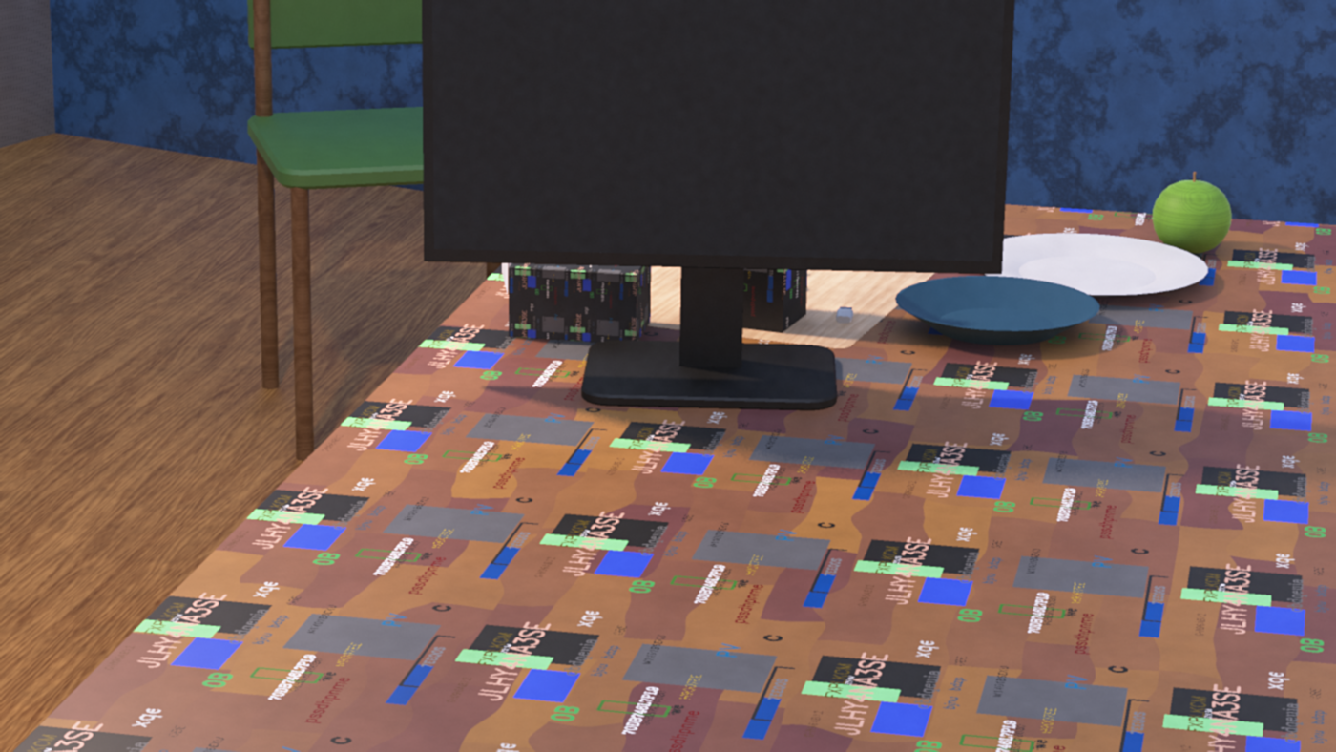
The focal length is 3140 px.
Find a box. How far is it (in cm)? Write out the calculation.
Location: (578, 302)
Endpoints: (509, 301), (650, 305)
Size in the image = √((650 - 509)² + (305 - 301)²) = 141 px
True size ≈ 12.9 cm
Depth = focal length × true size / size in the image = 3140 × 12.9 / 141 = 287.3 cm
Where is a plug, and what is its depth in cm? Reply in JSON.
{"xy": [845, 315], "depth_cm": 292.7}
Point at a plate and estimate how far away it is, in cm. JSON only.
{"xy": [1100, 263], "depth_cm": 313.4}
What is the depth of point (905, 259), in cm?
271.1
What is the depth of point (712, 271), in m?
2.730
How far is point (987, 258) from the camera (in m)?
2.708
